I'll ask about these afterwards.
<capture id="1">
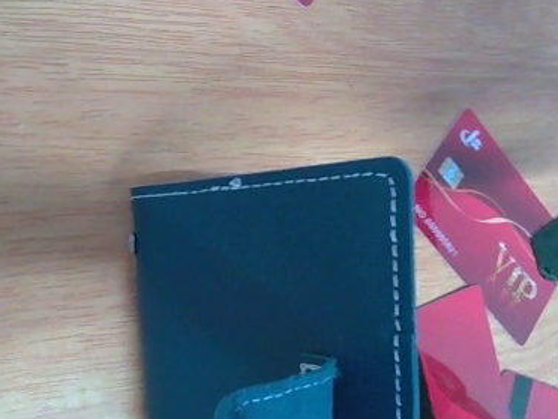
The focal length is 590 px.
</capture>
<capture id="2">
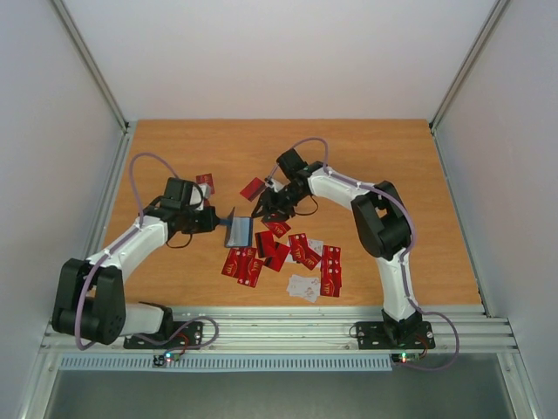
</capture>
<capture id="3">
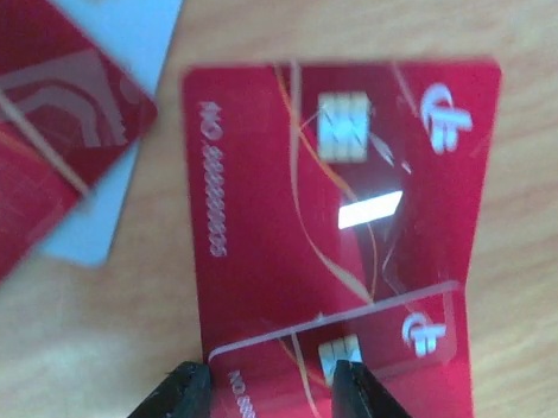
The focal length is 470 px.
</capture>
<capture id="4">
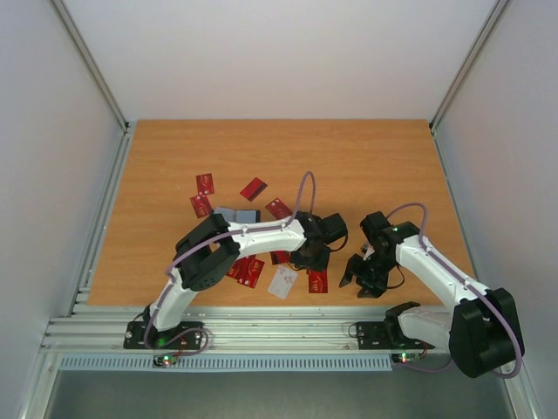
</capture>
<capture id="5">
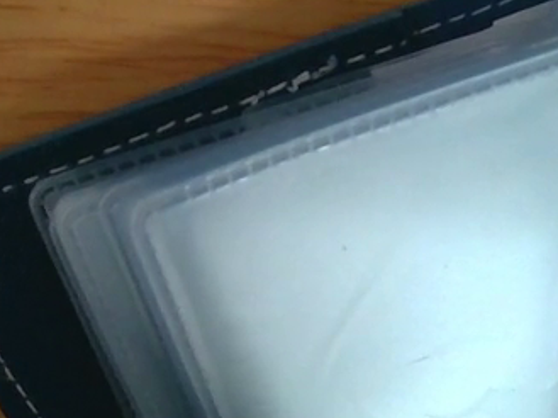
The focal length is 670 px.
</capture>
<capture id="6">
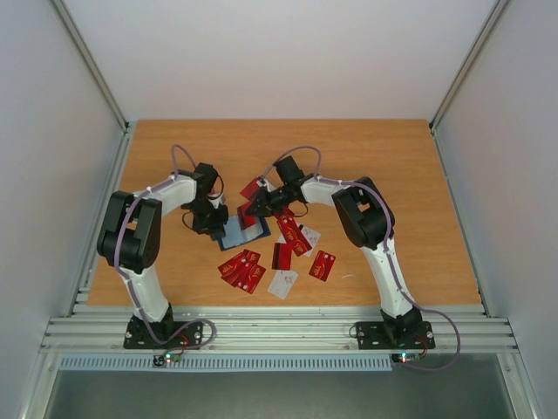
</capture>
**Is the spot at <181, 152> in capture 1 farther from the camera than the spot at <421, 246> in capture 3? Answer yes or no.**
yes

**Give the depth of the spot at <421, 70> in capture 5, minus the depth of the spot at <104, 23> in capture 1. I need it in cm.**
-9.6 cm

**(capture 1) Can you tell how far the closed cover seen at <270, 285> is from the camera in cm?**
13.3 cm

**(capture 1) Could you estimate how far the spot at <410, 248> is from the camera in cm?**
11.5 cm

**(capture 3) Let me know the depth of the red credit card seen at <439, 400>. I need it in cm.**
10.6 cm

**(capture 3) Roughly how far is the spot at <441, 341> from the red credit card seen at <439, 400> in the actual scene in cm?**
1.7 cm

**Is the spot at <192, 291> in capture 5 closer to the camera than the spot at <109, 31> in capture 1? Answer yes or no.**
yes

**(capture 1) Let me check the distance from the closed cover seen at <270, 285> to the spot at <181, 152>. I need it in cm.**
6.2 cm

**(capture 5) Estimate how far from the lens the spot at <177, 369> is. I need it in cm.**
7.7 cm

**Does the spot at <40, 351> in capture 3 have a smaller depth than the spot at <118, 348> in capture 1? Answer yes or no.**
yes

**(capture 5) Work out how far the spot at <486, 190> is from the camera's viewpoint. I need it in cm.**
7.8 cm

